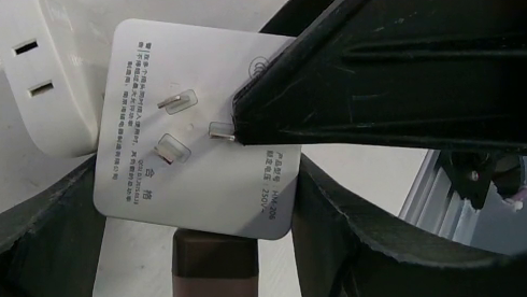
right of the claw: the plug near (51, 43)? (Y/N)

N.

